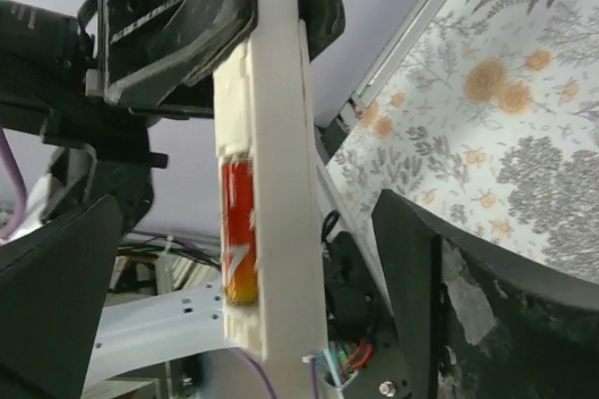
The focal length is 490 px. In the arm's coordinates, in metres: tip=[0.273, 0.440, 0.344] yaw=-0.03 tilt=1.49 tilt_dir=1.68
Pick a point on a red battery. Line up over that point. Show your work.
Red battery: pixel (239, 254)
Spot straight below the gripper: (246, 201)
Gap right in the image ~ -0.005 m
Gap up in the image ~ -0.014 m
Image right, in the arm's axes = (cos(yaw), sin(yaw)) = (cos(-0.03), sin(-0.03)) = (1.000, -0.030)
Image up, in the arm's axes = (-sin(yaw), cos(yaw)) = (0.030, 1.000)
Move = gap right * image right + gap up * image up = -0.005 * (1.000, -0.030) + (-0.014) * (0.030, 1.000) = (-0.005, -0.014) m
Target = tip + move = (0.273, 0.440) + (-0.005, -0.014) = (0.268, 0.426) m
Length of the move = sqrt((-0.005)**2 + (-0.014)**2) = 0.015 m
Lined up already (within 0.02 m)? 0.015 < 0.02, so yes
